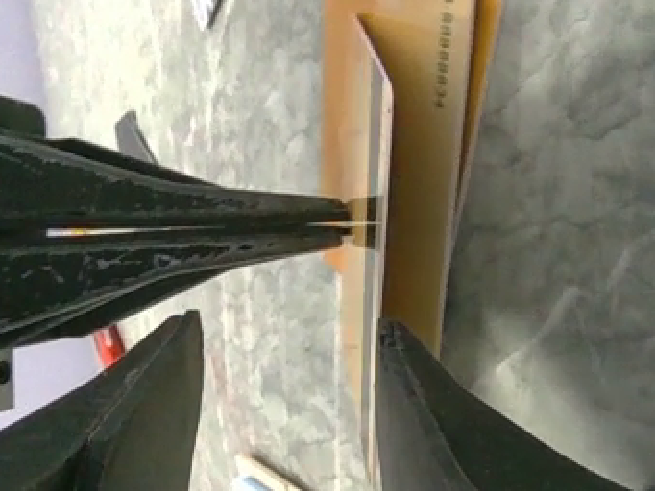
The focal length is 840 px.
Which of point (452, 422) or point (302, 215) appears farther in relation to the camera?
point (302, 215)

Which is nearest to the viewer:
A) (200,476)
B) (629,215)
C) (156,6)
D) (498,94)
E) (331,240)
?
(629,215)

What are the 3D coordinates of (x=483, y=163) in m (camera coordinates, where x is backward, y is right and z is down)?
(-0.148, 0.027, -0.014)

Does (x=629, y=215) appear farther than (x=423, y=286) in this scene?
No

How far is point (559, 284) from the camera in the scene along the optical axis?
0.134 m

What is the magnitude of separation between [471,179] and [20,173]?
84 millimetres

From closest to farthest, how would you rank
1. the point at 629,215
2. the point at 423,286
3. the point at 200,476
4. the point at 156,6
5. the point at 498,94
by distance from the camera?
the point at 629,215 < the point at 498,94 < the point at 423,286 < the point at 156,6 < the point at 200,476

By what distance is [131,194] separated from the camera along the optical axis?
0.541ft

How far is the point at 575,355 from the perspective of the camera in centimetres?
13.5

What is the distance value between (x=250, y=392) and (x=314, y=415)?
0.233 feet

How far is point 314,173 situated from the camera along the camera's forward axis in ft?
0.721

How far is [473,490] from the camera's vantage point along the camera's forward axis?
73 millimetres

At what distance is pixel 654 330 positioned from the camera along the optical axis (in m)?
0.117

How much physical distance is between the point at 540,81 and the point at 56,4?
579 mm

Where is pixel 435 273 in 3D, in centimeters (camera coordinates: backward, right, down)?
(-16.1, 2.1, 0.5)

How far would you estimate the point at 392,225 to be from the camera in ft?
0.549

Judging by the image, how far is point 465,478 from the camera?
7.7cm

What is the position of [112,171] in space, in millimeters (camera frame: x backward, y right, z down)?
(-164, -43, -15)

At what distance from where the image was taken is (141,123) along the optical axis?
0.414 metres

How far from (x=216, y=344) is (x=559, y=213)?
24.6cm

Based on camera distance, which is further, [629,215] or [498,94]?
[498,94]

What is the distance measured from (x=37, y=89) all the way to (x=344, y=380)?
70.1 cm

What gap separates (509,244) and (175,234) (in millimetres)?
68
